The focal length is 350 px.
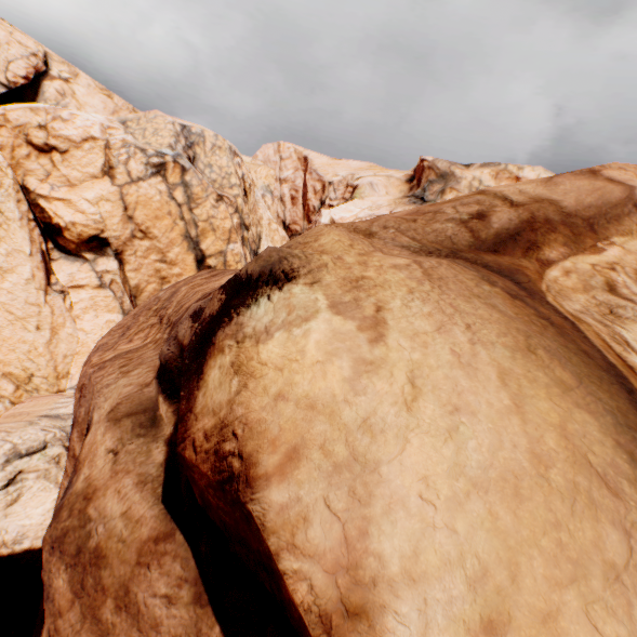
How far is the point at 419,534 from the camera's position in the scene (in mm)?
1484

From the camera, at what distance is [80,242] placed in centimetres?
2361

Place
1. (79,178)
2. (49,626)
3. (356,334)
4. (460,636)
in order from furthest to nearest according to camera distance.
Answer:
(79,178)
(49,626)
(356,334)
(460,636)

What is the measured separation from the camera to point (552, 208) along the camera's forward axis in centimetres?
503

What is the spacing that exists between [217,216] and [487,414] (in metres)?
32.0

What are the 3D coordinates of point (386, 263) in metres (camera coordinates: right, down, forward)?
(0.62, -0.51, 3.19)

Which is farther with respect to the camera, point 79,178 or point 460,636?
point 79,178

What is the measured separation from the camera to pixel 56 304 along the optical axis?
21374 mm

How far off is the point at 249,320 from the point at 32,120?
29397mm

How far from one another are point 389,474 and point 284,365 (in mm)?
880

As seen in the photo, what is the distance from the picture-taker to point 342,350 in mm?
2156

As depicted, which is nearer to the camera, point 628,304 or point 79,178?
point 628,304

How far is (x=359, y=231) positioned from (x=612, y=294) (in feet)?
10.3

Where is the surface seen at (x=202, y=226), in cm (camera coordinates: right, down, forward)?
(-1000, -794, 2972)

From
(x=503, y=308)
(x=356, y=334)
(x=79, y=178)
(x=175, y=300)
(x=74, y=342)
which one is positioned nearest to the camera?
(x=356, y=334)

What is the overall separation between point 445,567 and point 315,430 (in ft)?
2.62

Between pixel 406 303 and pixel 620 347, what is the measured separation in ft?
6.28

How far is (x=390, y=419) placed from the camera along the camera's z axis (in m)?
1.84

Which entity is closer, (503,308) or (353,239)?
(503,308)

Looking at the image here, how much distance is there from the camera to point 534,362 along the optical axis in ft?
7.55

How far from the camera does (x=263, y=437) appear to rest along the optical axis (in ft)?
6.15

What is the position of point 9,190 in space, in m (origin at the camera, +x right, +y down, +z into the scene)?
(-18.52, -7.65, 20.40)

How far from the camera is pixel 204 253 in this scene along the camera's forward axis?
30.4 metres
